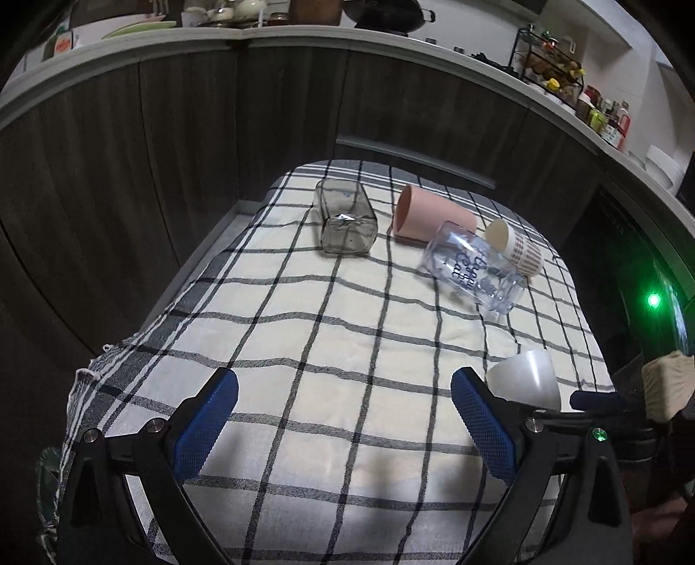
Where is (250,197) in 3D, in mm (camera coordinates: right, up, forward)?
(-404, 418, 1041)

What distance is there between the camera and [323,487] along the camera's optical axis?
0.156 m

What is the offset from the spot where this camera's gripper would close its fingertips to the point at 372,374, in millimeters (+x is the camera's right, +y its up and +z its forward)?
(24, -35, 95)

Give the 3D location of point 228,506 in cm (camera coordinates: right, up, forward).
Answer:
(-7.8, -14.2, 12.3)

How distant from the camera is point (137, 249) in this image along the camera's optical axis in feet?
1.755

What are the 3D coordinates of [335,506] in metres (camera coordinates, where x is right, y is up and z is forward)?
(-0.007, -0.152, 0.148)

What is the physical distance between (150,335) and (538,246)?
650 millimetres

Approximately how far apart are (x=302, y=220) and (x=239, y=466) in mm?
305

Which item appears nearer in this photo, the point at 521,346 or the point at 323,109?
the point at 521,346

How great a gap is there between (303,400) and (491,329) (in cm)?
22.7

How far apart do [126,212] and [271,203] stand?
42.0cm

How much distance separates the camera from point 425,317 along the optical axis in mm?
279

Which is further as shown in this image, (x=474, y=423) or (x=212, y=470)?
(x=212, y=470)

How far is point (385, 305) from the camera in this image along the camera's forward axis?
28.1cm

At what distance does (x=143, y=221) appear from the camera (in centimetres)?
52.5

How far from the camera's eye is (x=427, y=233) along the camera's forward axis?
0.334m

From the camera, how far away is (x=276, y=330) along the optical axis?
23.8cm

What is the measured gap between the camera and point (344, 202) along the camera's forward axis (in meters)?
0.298

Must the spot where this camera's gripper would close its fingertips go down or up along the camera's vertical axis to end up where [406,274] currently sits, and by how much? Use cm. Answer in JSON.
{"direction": "up", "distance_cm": 6.0}

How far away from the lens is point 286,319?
0.249 meters

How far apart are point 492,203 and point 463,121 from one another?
38.1 centimetres

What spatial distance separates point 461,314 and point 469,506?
0.687 ft

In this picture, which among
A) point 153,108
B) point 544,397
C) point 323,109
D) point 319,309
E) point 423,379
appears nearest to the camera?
point 544,397

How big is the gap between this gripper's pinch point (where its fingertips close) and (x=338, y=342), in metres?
0.112

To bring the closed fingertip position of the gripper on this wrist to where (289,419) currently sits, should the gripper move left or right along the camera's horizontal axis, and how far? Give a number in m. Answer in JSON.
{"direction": "left", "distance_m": 0.042}

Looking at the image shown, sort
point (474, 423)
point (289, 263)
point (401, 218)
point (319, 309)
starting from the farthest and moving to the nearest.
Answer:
point (401, 218), point (289, 263), point (319, 309), point (474, 423)

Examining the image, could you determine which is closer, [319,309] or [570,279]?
[319,309]
